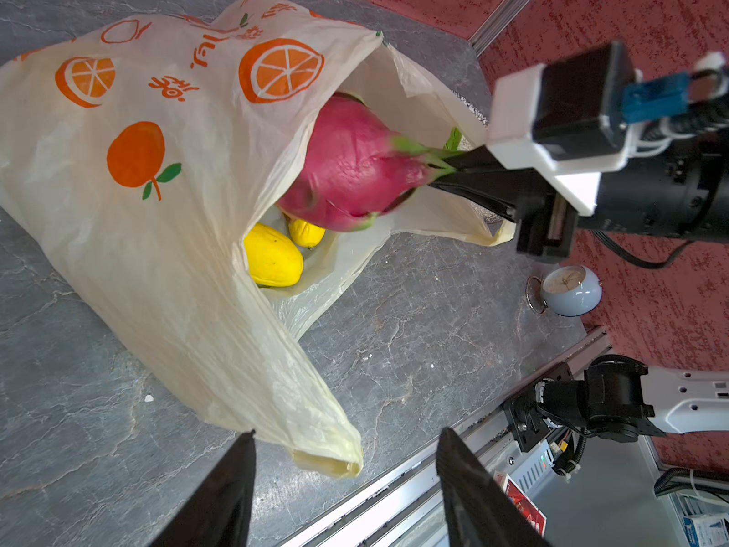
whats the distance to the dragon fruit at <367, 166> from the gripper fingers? 15.2 cm.
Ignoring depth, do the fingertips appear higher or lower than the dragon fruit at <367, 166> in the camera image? Lower.
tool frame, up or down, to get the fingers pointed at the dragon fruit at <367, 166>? Up.
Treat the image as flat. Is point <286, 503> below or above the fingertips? Below.
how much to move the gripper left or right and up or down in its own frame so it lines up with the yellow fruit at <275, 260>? Left 6.9 cm; down 4.0 cm.
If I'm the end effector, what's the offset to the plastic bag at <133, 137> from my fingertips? Left 11.8 cm; up 7.3 cm; forward 12.1 cm.
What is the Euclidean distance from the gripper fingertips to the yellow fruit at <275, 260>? 22.6 cm.
